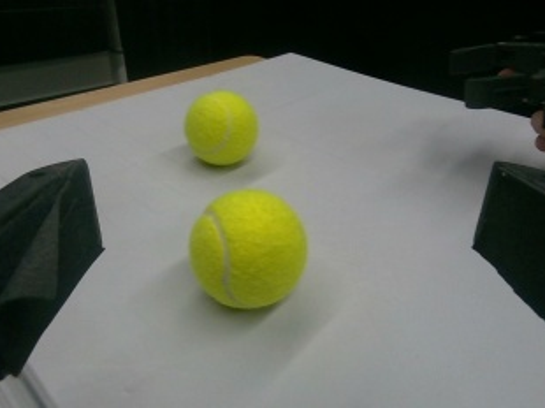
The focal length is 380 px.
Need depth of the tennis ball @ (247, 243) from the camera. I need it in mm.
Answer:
189 millimetres
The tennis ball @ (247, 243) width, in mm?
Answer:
62 millimetres
